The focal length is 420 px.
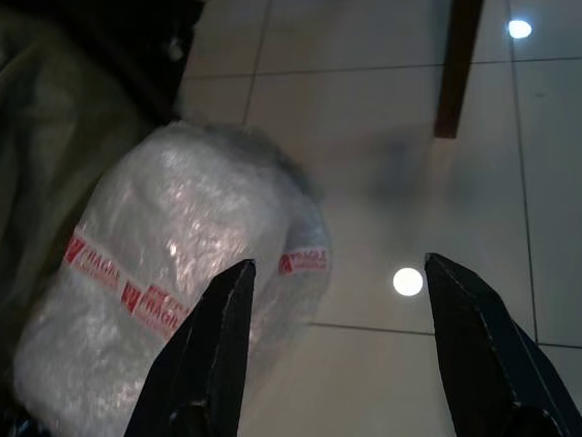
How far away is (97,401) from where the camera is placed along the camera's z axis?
502 millimetres

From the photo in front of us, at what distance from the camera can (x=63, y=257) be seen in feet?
1.80

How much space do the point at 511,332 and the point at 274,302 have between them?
585 millimetres

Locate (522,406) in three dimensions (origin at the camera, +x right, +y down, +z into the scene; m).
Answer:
(0.036, 0.029, 0.064)

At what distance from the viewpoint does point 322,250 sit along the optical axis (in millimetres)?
704

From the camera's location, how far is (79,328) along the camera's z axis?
1.717ft

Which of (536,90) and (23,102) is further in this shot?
(536,90)

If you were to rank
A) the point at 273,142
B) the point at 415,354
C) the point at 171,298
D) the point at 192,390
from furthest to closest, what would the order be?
the point at 273,142, the point at 415,354, the point at 171,298, the point at 192,390

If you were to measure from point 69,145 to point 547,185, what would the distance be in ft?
2.41

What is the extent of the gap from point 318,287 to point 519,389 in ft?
2.10

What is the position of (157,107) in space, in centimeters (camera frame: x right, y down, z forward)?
(-25.8, -21.6, 83.0)

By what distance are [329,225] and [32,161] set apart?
1.518 ft

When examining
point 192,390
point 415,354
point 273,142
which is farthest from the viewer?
point 273,142

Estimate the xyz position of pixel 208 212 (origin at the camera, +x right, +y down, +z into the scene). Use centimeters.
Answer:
(-9.8, -0.7, 50.7)

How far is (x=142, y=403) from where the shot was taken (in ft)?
0.23

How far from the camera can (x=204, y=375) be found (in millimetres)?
72

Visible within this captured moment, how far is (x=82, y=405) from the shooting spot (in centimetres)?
50.1

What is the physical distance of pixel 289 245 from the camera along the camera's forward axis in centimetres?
68.2

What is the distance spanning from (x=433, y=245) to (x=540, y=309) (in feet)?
0.60

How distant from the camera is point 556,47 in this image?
79.2 centimetres

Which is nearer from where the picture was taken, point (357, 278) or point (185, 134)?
point (185, 134)

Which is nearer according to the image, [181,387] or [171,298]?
[181,387]

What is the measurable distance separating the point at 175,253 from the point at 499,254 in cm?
50.5
